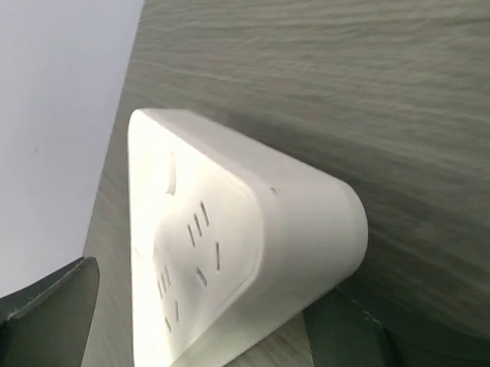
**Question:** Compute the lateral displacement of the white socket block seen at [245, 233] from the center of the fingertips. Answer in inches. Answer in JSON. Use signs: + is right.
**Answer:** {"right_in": 0.5}

